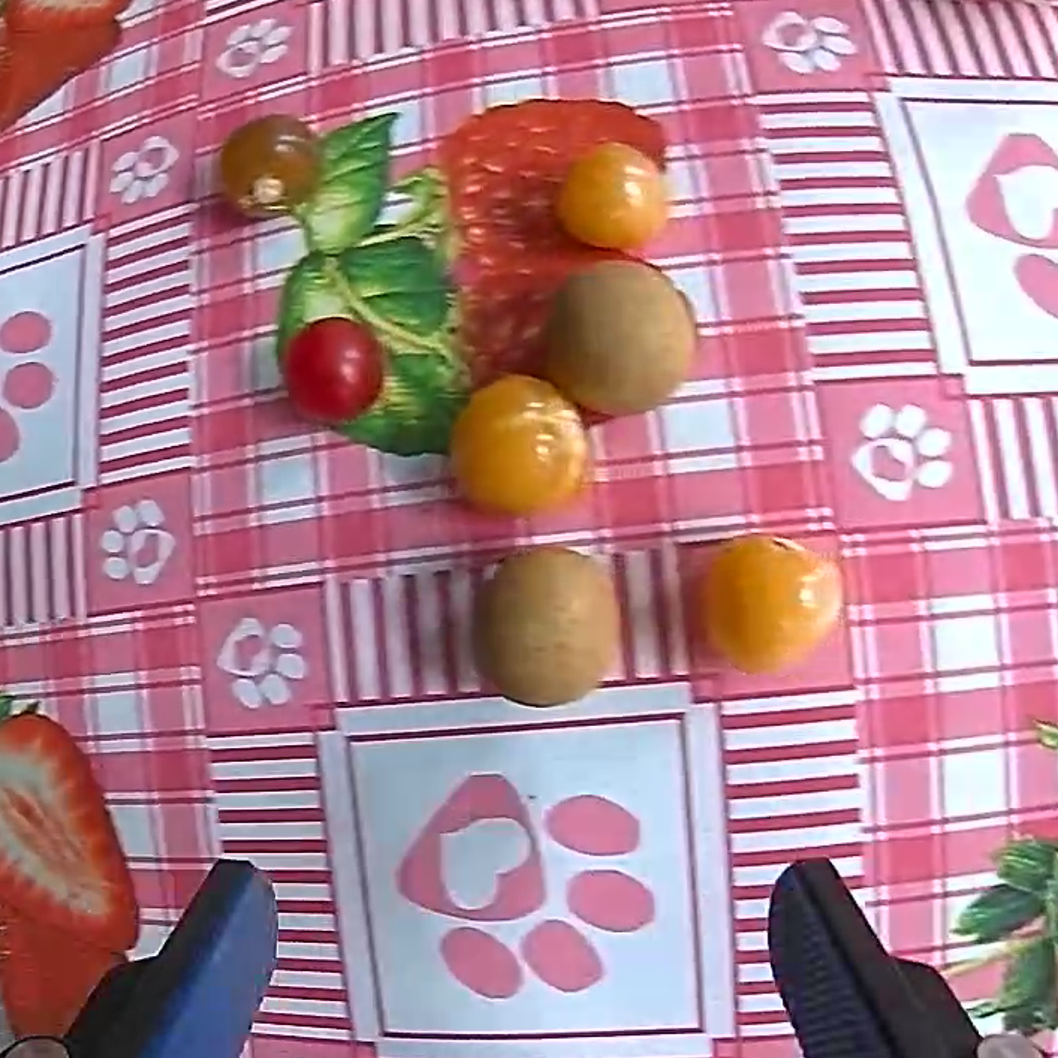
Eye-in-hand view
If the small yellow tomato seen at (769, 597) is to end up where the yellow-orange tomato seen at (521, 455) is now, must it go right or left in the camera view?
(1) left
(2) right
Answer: 1
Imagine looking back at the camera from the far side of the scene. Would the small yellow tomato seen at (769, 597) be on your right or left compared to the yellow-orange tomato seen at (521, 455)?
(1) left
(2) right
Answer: 1
